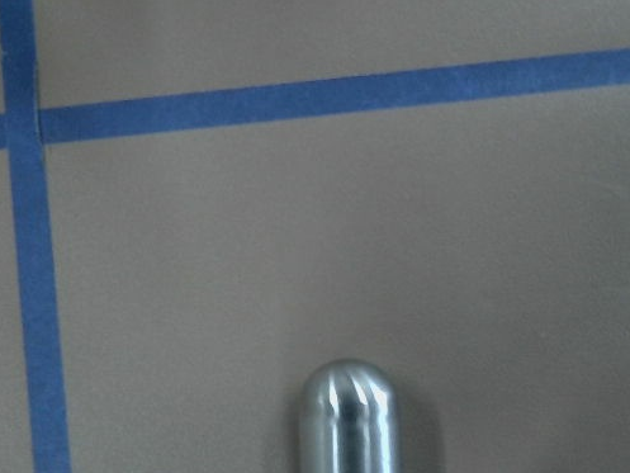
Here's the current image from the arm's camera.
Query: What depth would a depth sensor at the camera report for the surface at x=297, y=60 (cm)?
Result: 16.5
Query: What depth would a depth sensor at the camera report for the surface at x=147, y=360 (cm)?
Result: 16.1
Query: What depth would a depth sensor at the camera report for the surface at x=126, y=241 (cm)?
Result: 16.4
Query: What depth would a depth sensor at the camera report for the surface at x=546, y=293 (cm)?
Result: 15.7
